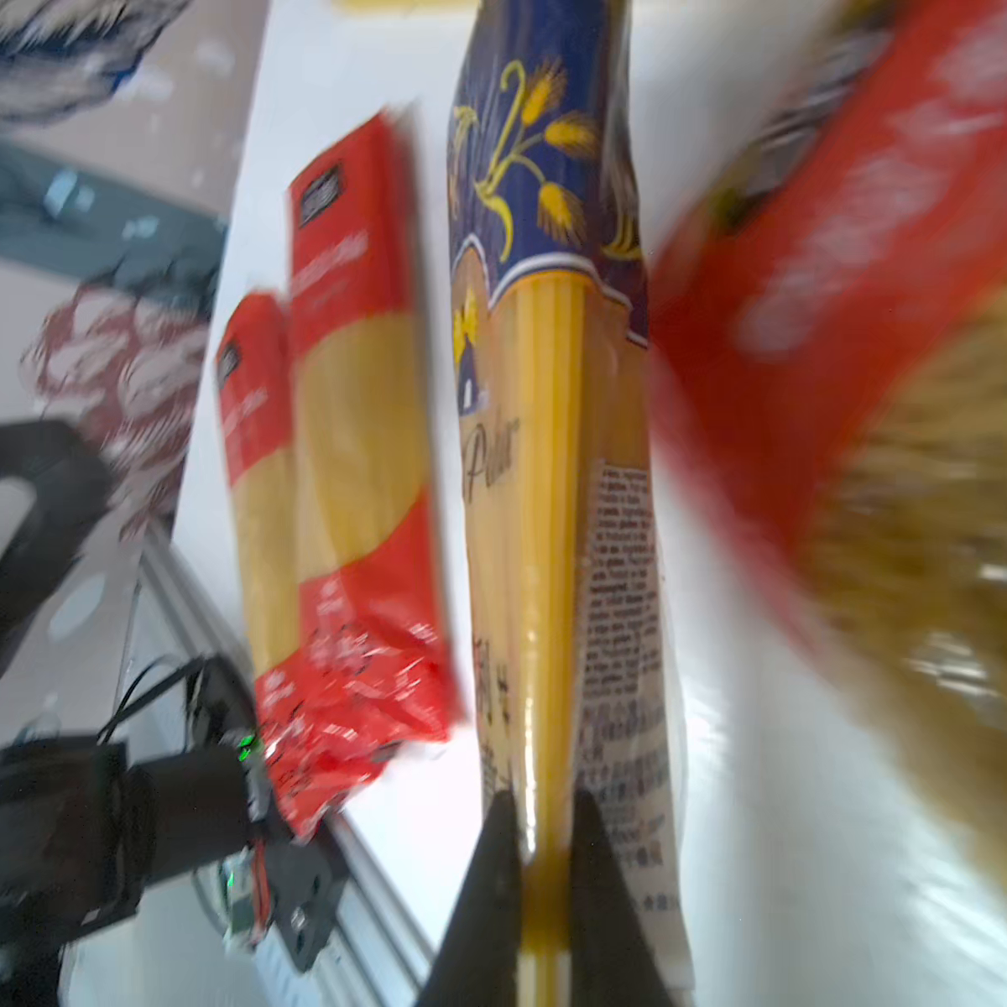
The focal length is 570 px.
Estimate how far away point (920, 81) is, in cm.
10.8
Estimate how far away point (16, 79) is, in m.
0.400
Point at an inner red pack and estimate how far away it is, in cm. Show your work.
Position in the image: (364, 697)
Endpoints: (308, 168), (364, 783)
Apparent size = sqrt((364 - 308)^2 + (783 - 168)^2) = 618 px
Actual size ≈ 29.4 cm
Depth = focal length * actual size / apparent size = 570 * 29.4 / 618 = 27.1 cm
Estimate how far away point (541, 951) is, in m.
0.074
